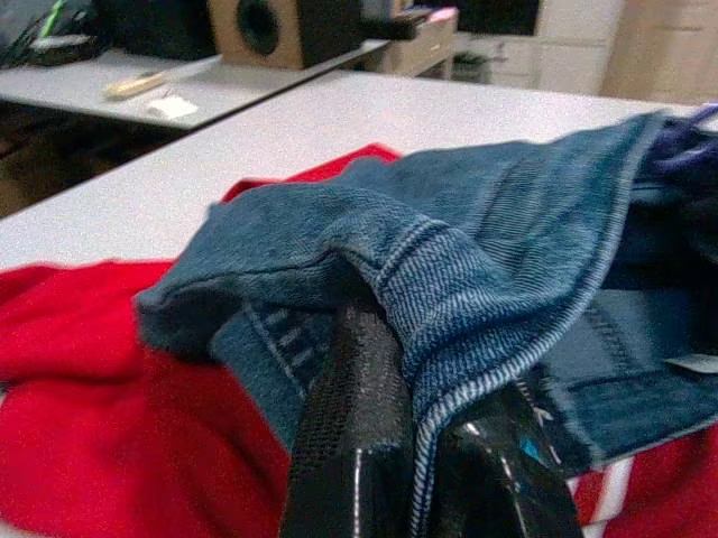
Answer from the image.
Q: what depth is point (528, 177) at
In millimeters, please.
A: 128 millimetres or so.
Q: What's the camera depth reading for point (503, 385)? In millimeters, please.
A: Approximately 62 millimetres.
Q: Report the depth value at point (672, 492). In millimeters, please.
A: That's 176 millimetres.
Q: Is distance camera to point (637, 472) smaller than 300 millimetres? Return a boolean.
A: True
